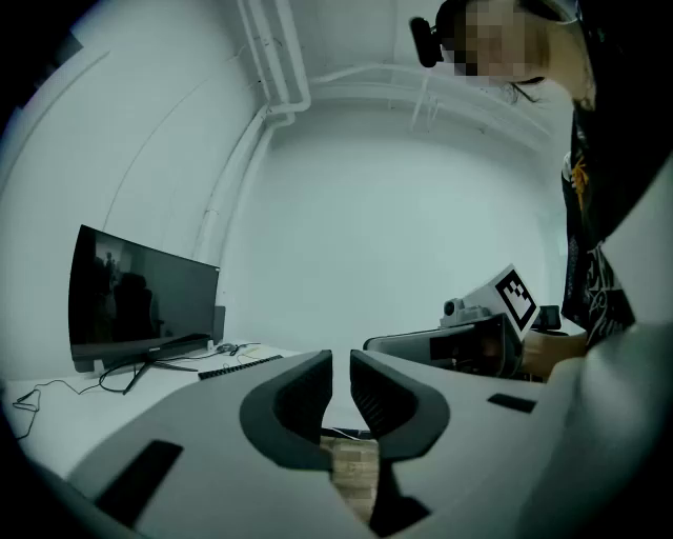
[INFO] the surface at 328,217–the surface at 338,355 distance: 1024 millimeters
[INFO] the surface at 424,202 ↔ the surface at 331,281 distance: 1008 millimeters
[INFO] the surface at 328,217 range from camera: 1223 millimeters
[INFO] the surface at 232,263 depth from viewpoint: 1083 millimeters
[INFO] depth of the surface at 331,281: 1114 millimeters
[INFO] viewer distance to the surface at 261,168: 1345 millimeters
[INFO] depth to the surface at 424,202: 1185 millimeters
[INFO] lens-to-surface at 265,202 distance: 1318 millimeters
